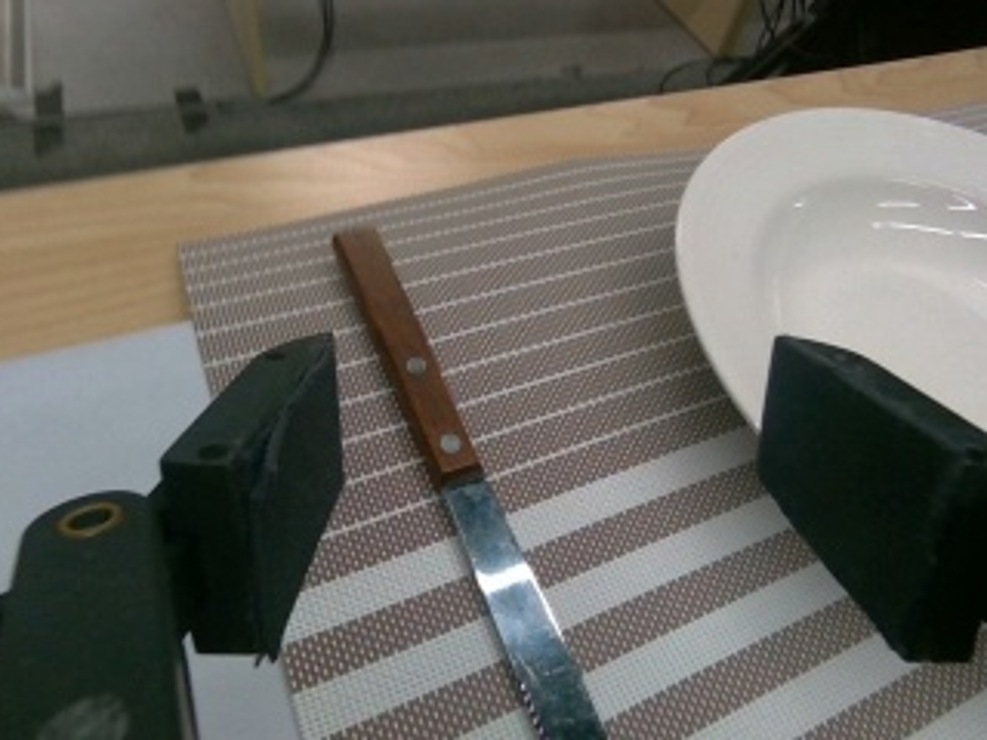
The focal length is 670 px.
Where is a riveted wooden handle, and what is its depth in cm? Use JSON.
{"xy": [408, 362], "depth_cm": 20.3}
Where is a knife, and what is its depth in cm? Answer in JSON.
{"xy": [544, 670], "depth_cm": 16.4}
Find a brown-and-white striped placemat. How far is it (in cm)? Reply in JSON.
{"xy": [726, 645], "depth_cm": 17.5}
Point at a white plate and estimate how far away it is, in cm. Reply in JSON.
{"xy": [886, 238], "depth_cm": 26.2}
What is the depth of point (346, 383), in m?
0.207
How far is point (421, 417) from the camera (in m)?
0.193
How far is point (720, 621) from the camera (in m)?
0.178
